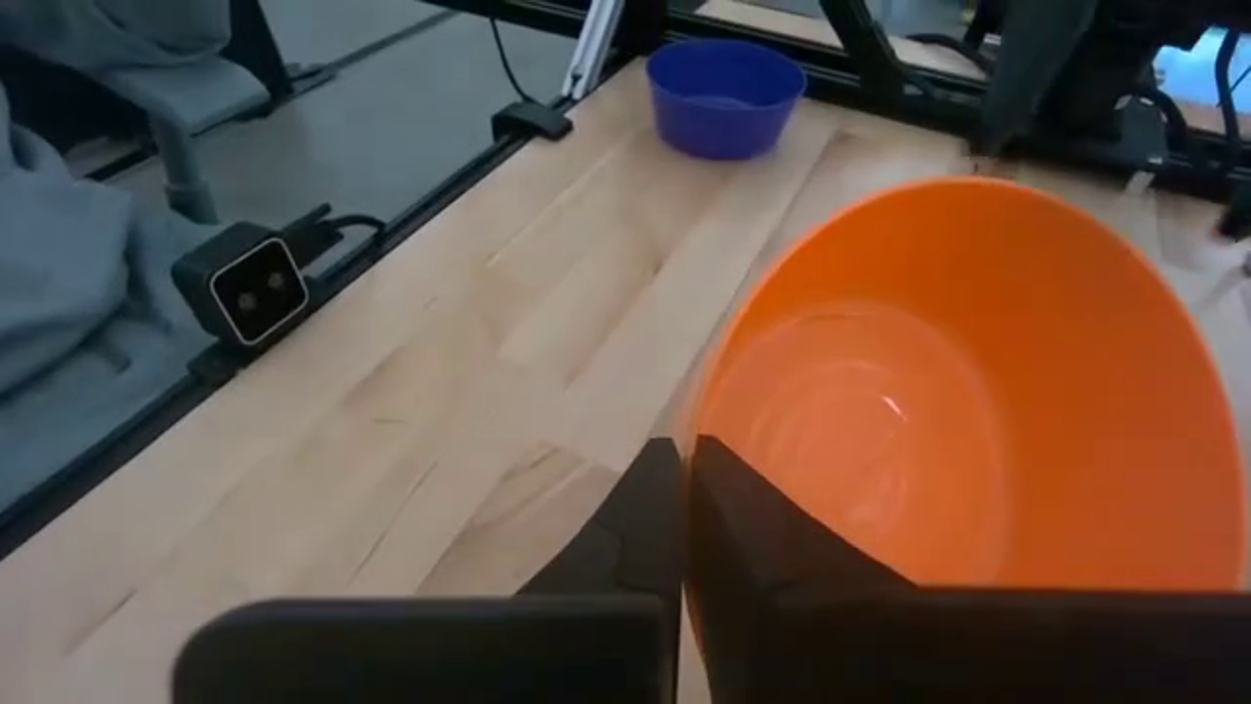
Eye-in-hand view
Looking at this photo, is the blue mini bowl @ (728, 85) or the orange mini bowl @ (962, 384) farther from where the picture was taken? The blue mini bowl.
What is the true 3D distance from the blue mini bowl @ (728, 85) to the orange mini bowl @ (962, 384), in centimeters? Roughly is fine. 43 centimeters.
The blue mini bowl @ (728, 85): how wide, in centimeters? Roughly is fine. 11 centimeters.
